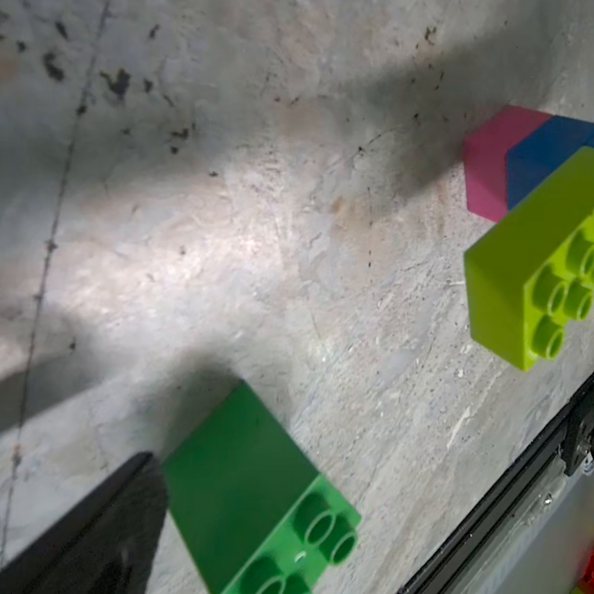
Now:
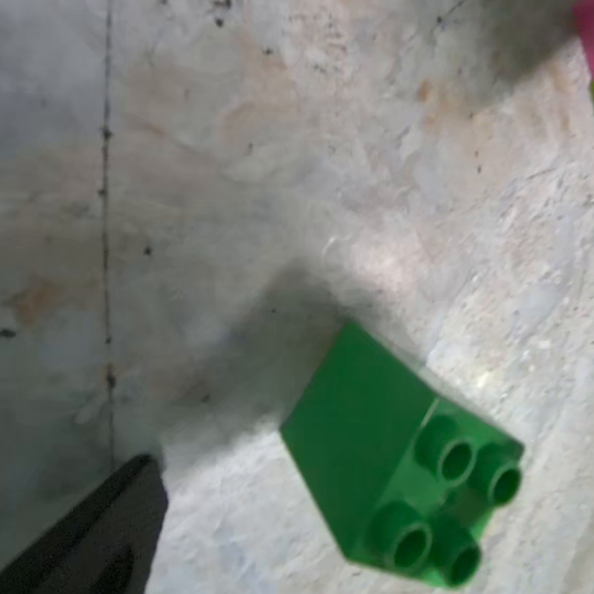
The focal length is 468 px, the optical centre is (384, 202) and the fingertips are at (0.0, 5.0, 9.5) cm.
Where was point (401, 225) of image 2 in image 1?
[300, 311]
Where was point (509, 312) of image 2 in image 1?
[373, 373]
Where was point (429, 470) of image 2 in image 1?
[298, 535]
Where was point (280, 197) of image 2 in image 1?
[201, 293]
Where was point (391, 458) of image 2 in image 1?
[270, 528]
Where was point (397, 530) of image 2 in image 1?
[262, 581]
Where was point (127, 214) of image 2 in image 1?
[58, 315]
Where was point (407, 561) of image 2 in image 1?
out of view
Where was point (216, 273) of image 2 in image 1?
[133, 360]
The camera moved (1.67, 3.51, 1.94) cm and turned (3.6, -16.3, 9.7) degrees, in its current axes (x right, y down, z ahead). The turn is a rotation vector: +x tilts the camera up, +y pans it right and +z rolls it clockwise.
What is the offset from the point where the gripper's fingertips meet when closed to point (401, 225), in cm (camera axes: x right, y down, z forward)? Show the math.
Same point in image 1: (300, 311)
Lens distortion: small
Without the rotation = (300, 311) rotated by (-3.6, 16.3, -9.7) degrees = (456, 343)
Disparity in y = 343 - 225 = 118 px
Pixels from centre = 343 - 202 = 141 px
Depth = (focal length * move down - pixels from centre * move ahead) / disparity = (468 * 3.51 - 141 * 1.94) / 118 = (1642.68 - 273.54) / 118 = 1369.14 / 118 = 11.6 cm
Right of the camera = (x - centre x) * depth / focal length = (401 - 384) * 11.6 / 468 = 0.4 cm
Down from the camera = (y - centre y) * depth / focal length = (225 - 202) * 11.6 / 468 = 0.6 cm
From the fingertips = (right, down, depth) - fingertips = (0.4, 0.6, 11.6) - (0.0, 5.0, 9.5) = (0.4, -4.4, 2.1) cm
Is that point where the fingertips would close? no
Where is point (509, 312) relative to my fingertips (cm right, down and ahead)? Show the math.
Same point in image 1: (373, 373)
Lens distortion: small
Without the rotation = (373, 373) rotated by (-3.6, 16.3, -9.7) degrees = (544, 403)
Disparity in y = 403 - 312 = 91 px
Pixels from centre = 403 - 202 = 201 px
Depth = (focal length * move down - pixels from centre * move ahead) / disparity = (468 * 3.51 - 201 * 1.94) / 91 = (1642.68 - 389.94) / 91 = 1252.74 / 91 = 13.8 cm
Right of the camera: about 3.7 cm
Down from the camera: about 3.0 cm
From the fingertips = (right, down, depth) - fingertips = (3.7, 3.0, 13.8) - (0.0, 5.0, 9.5) = (3.7, -2.0, 4.3) cm
Is that point where the fingertips would close? no
